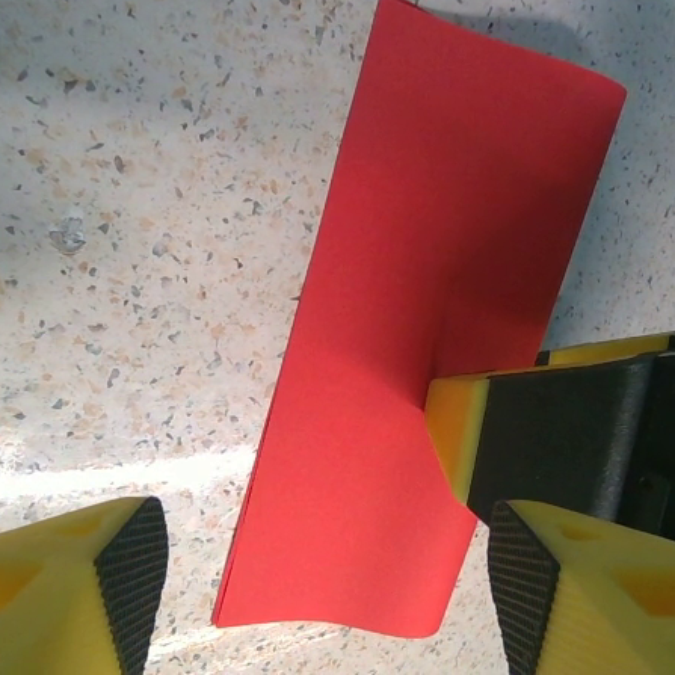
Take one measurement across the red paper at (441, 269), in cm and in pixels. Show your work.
Actual size ≈ 20.9 cm
Endpoints: (345, 624), (503, 44)
Size in the image = sqrt((503 - 345)^2 + (624 - 44)^2) = 601 px
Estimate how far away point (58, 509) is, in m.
0.149
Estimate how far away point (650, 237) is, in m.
0.264
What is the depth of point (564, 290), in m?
0.240
